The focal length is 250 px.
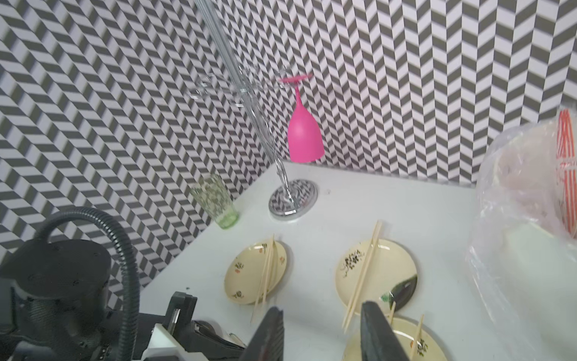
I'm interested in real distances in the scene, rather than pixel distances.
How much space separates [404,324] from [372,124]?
1.343 ft

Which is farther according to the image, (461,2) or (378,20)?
(378,20)

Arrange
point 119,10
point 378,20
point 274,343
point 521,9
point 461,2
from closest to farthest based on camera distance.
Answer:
point 274,343 → point 521,9 → point 461,2 → point 378,20 → point 119,10

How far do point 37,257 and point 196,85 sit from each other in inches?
26.96

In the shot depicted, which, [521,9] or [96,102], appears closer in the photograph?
[521,9]

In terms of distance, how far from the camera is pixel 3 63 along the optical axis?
51.9 centimetres

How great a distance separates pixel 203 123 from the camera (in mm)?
841

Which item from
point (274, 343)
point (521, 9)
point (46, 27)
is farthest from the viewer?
point (46, 27)

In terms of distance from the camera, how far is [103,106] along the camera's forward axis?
64.0 cm

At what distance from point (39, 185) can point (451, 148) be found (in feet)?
2.922

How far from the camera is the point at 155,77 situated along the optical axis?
2.344 ft

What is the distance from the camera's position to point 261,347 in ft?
0.245

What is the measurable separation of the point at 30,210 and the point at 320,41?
71.8cm

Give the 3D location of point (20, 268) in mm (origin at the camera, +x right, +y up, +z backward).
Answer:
(-197, -60, -204)

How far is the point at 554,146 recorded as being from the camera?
24.7 cm

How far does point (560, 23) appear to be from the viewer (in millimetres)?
321

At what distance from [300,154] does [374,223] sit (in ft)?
0.730

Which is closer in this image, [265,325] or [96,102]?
[265,325]

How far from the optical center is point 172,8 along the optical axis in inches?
28.01

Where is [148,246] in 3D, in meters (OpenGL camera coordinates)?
(-0.400, -0.176, -0.764)

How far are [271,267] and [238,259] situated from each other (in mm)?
96

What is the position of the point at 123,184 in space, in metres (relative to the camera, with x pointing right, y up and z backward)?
(-0.431, -0.008, -0.699)

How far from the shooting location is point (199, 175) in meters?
0.854
